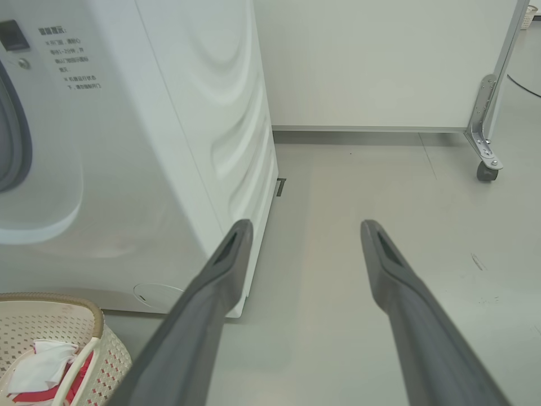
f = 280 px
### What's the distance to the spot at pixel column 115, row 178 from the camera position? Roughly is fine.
29 cm

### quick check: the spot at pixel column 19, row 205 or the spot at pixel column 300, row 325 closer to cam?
The spot at pixel column 19, row 205

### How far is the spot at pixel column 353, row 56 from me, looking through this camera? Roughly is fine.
74 cm

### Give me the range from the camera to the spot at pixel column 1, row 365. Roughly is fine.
47 cm

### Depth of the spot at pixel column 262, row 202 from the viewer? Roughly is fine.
65 cm

